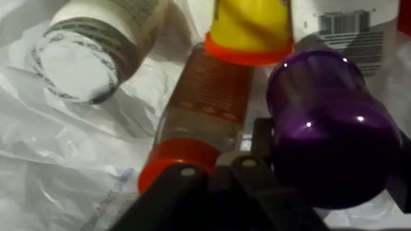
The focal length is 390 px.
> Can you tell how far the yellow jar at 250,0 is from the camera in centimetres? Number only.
19.8
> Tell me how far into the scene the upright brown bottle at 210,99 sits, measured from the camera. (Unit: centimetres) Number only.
21.1
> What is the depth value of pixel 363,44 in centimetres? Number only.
20.4
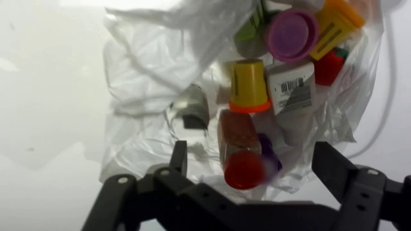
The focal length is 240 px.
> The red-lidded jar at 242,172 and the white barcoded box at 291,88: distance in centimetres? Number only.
11.7
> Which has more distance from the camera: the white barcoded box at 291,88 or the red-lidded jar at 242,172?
white barcoded box
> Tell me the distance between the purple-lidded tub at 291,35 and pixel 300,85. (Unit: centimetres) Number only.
6.7
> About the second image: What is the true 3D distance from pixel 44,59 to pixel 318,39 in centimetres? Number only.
31.7
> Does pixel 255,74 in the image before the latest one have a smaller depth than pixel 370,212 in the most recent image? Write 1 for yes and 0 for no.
0
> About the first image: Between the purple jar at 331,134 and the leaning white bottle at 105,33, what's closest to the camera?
purple jar
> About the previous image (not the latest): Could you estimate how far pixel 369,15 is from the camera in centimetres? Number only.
19.4
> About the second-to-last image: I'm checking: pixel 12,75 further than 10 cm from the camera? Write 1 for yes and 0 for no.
1
